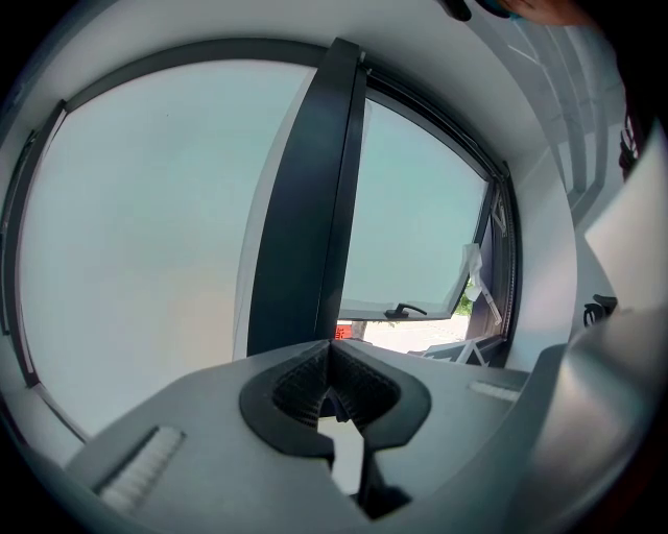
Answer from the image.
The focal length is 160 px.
Depth estimate for the surface at (279,218), please. Give it in centimetres.
Answer: ~16.4 centimeters.
Between the surface at (292,228) and the surface at (443,212), which is at greater depth?
Answer: The surface at (443,212).
quick check: the surface at (413,272) or the surface at (233,179) closer to cam?
Answer: The surface at (233,179).
Between the surface at (290,164) and the surface at (279,218), how far is it? Give it in centimetres.
Answer: ~7.1 centimeters.
What is the depth value of the surface at (290,164)? Give it in centimetres.
Answer: ~16.7 centimeters.
For this image, determine the depth of the surface at (314,127). Give it in centimetres.
Answer: ~17.7 centimeters.
